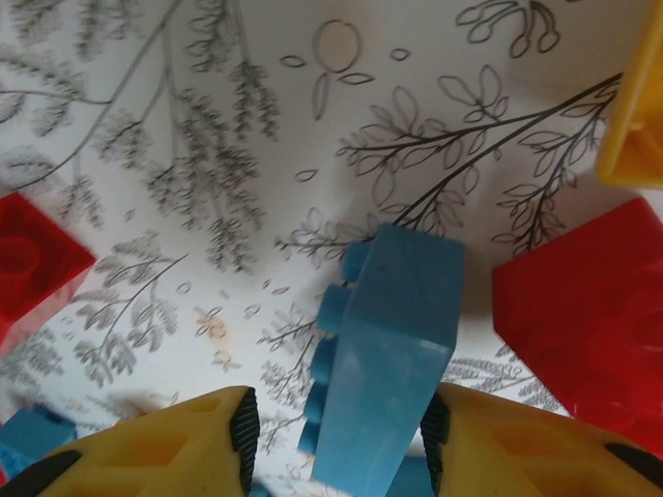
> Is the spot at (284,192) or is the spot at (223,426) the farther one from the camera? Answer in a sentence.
That's the spot at (284,192).
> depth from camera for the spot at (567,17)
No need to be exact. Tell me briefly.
6 cm, roughly.
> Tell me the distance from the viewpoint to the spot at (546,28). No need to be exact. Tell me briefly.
Maybe 6 cm.
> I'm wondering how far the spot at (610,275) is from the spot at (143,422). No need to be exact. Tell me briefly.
approx 8 cm
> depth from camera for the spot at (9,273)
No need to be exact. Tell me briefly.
Roughly 11 cm.
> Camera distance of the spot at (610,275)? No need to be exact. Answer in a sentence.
It's roughly 6 cm from the lens.
